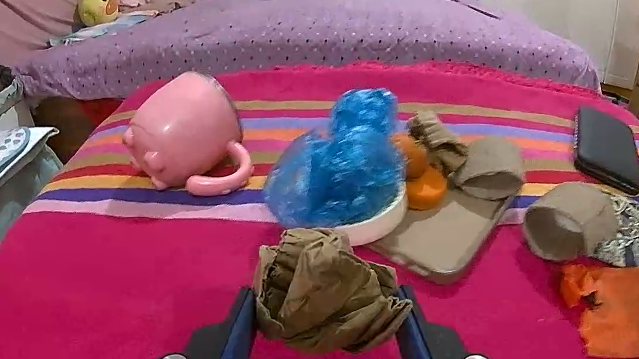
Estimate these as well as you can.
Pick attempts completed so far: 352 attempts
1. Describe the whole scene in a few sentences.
A gripper holds a crumpled piece of brown material above a brightly striped cloth. On the cloth are a mug lying on its side, some crinkled plastic, a tray and several other small items. Behind them is a surface draped with a dotted cover.
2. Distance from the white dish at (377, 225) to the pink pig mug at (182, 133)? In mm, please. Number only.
147
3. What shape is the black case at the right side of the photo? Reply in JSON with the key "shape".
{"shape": "rectangular with rounded corners"}
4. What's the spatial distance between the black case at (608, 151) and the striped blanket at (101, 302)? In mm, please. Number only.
441
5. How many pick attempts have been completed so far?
So far, 352 pick attempts have been completed.
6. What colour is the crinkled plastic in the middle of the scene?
The crinkled plastic is blue.
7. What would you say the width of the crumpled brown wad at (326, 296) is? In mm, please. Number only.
45
